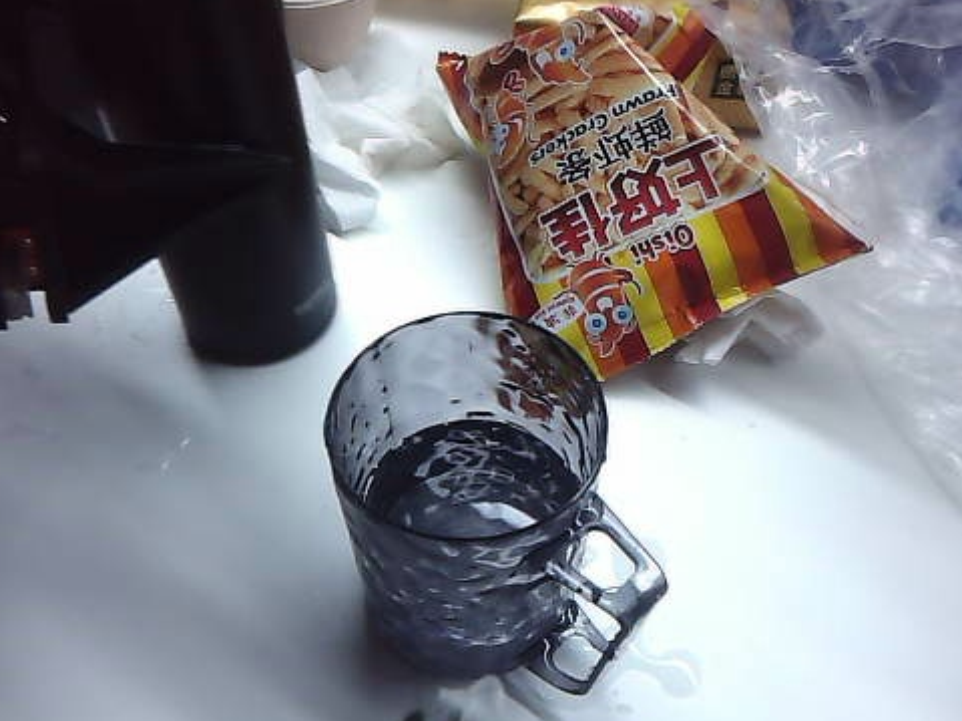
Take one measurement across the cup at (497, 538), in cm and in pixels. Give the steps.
Physical span: about 12.3 cm
Edge pixels: (423, 320), (545, 680)
Span in pixels = sqrt((545 - 423)^2 + (680 - 320)^2) = 380 px
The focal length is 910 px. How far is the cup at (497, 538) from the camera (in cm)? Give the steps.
Distance = focal length * physical span / span in pixels = 910 * 12.3 / 380 = 29.5 cm
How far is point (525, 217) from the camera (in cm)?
37.7
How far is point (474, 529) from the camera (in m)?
0.317
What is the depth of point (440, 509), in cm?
31.8
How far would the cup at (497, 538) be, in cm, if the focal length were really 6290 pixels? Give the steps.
Distance = focal length * physical span / span in pixels = 6290 * 12.3 / 380 = 203.6 cm
